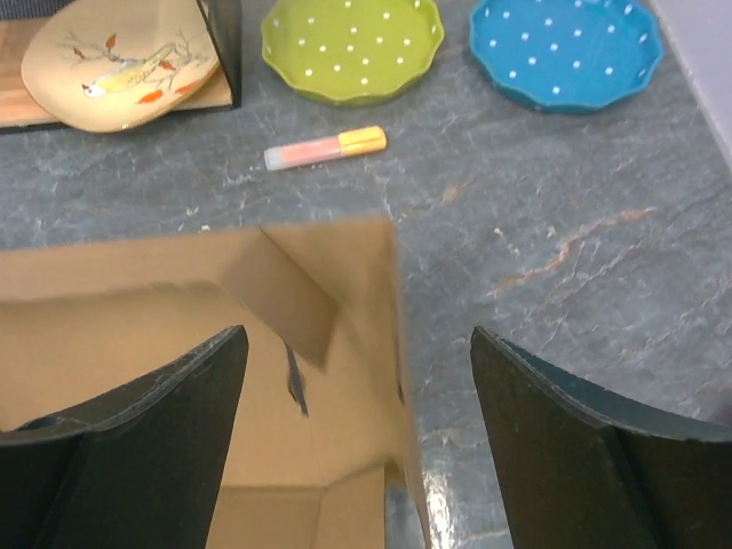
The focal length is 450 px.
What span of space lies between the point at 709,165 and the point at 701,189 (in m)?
0.031

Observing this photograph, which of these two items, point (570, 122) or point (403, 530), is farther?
point (570, 122)

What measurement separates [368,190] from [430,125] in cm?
9.9

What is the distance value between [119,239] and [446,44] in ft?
1.298

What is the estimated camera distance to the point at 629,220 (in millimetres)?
400

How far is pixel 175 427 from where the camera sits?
0.093 metres

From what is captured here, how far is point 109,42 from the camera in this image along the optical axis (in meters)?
0.471

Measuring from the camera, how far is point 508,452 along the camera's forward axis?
0.371 feet

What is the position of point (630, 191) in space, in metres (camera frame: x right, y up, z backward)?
(0.248, 0.078, -0.412)

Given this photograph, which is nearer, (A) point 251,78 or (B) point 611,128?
(B) point 611,128

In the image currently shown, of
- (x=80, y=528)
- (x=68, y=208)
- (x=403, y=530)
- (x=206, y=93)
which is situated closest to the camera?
(x=80, y=528)

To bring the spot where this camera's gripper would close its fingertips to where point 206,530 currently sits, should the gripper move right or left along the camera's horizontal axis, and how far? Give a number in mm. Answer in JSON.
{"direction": "left", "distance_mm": 38}

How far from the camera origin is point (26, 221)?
41.8 centimetres

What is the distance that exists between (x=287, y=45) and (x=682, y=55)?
1.414 ft

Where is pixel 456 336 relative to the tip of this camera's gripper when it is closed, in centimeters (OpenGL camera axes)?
(7.7, -2.9, -21.4)

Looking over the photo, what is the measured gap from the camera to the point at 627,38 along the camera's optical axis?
0.473 meters

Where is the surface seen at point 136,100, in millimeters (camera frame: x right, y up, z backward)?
(-225, 174, -438)

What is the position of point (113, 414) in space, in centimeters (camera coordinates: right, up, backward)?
(-4.5, -2.5, -8.0)

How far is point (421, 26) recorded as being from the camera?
0.486m

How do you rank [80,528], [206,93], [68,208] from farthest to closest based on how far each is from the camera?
[206,93] > [68,208] > [80,528]

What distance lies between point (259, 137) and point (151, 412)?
406 mm

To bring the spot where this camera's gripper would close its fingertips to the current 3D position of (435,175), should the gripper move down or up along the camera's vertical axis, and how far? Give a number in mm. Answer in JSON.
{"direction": "up", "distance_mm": 116}

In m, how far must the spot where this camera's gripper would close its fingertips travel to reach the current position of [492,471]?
0.233

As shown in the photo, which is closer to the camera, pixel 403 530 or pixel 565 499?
pixel 565 499

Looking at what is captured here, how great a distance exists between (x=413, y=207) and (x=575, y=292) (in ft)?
0.518

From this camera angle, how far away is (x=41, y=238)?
1.344ft

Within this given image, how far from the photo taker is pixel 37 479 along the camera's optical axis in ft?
0.178
